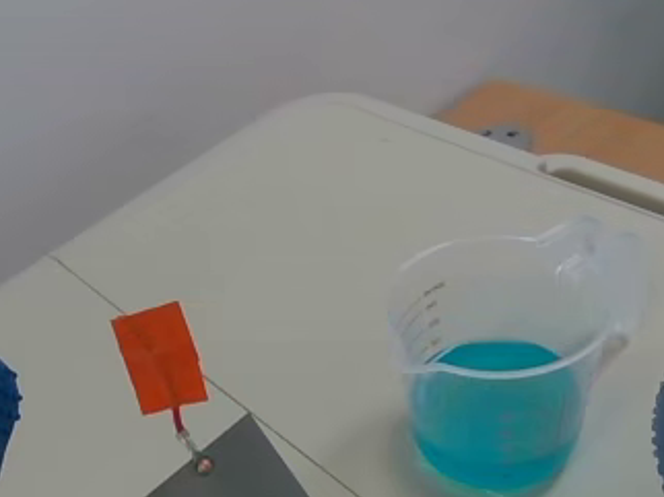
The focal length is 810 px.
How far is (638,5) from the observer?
1.29 meters

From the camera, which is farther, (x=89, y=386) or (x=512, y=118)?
(x=512, y=118)

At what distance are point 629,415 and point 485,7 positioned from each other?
0.73 metres

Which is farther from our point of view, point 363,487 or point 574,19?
point 574,19

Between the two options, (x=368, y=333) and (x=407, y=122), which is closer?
(x=368, y=333)

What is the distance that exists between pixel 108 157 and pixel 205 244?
22.8 centimetres

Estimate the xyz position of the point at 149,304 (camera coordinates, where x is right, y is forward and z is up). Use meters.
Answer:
(-0.117, 0.513, -0.036)

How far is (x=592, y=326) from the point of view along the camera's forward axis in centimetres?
38.6

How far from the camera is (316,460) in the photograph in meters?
0.40

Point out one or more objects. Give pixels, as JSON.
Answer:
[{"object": "thin wire link", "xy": [196, 456]}]

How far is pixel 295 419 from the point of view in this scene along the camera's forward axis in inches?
16.50

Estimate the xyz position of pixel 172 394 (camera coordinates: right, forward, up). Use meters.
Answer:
(-0.048, 0.240, -0.044)

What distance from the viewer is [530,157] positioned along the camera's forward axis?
0.57 metres

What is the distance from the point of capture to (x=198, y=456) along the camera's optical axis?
0.25 metres

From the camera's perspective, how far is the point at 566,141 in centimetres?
92.5

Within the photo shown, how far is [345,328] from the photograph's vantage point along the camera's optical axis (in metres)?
0.47

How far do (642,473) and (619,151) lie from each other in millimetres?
586

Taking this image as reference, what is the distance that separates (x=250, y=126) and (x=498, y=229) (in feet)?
0.81
